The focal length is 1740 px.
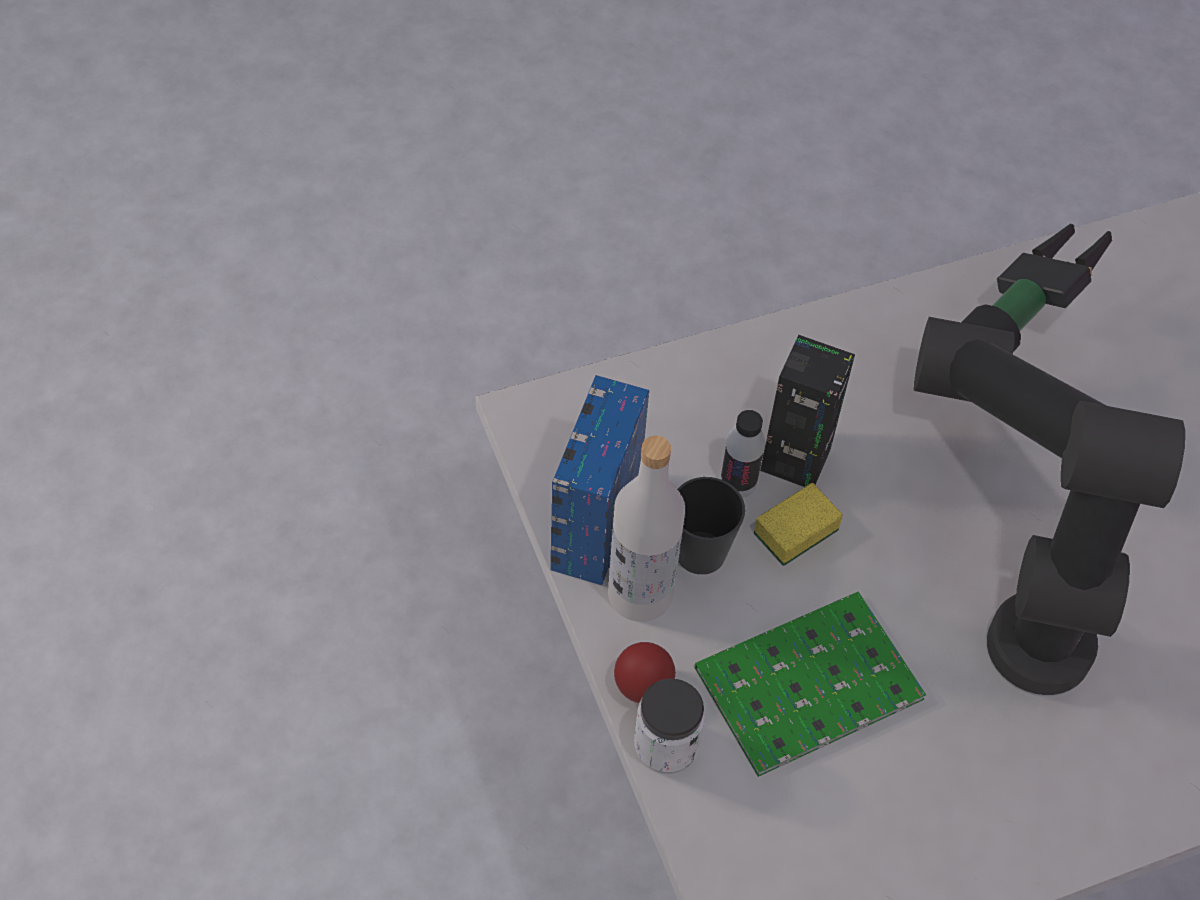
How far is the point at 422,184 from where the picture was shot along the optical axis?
3.17 m

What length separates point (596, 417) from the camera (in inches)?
75.61

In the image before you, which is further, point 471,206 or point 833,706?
point 471,206

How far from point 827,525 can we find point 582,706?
2.290ft

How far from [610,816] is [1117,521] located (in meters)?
1.01

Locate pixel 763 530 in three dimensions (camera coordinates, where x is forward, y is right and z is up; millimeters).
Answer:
(2039, 192, -95)

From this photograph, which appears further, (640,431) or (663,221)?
(663,221)

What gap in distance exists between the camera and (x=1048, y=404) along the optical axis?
1827 millimetres

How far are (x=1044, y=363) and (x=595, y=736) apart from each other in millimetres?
859

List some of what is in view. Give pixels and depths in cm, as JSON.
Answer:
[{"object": "box", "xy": [596, 477], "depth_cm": 187.6}, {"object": "book", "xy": [808, 683], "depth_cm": 194.6}]

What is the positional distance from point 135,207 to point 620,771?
4.526ft

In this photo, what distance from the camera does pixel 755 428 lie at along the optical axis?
1993 mm

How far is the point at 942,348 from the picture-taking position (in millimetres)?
2021

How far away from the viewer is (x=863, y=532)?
6.806 ft

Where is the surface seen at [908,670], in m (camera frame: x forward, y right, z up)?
(1.959, 0.348, -0.249)

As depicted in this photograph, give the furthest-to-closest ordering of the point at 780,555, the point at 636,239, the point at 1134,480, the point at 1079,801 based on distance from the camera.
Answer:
the point at 636,239 → the point at 780,555 → the point at 1079,801 → the point at 1134,480

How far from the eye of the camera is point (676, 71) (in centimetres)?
336.1

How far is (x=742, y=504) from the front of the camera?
6.471ft
